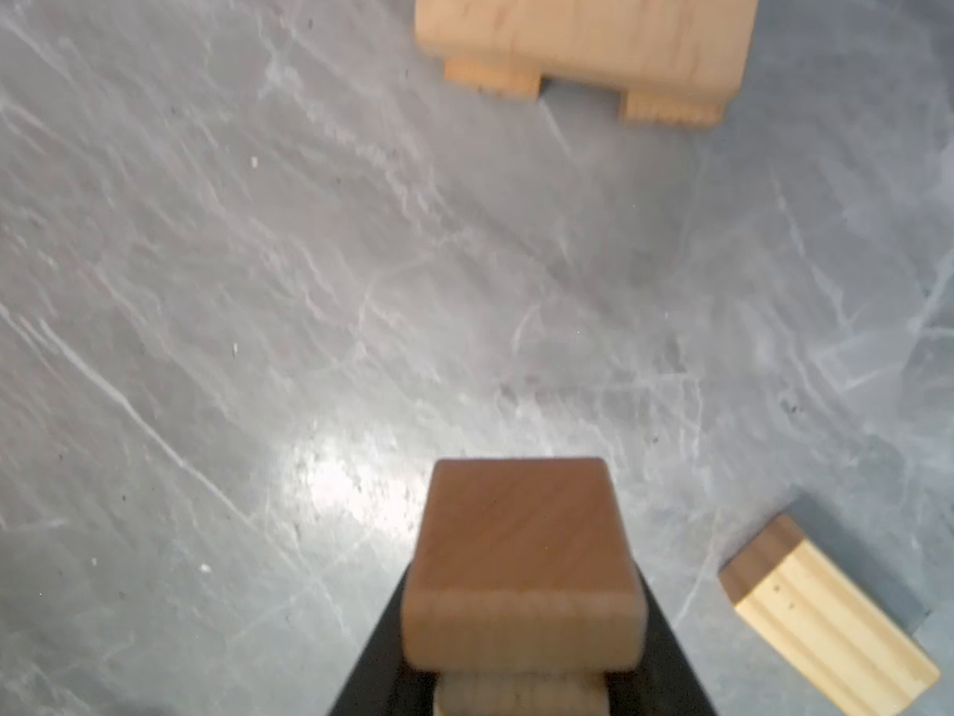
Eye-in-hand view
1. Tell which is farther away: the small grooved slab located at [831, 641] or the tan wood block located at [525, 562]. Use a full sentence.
Of the small grooved slab located at [831, 641] and the tan wood block located at [525, 562], the one farther from the camera is the small grooved slab.
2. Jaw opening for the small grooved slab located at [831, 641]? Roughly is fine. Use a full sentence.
To fit around the small grooved slab located at [831, 641], the fingers should spread 3 cm.
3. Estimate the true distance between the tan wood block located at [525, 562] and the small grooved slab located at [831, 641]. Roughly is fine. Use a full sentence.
The vector from the tan wood block located at [525, 562] to the small grooved slab located at [831, 641] has a length of 14 cm.
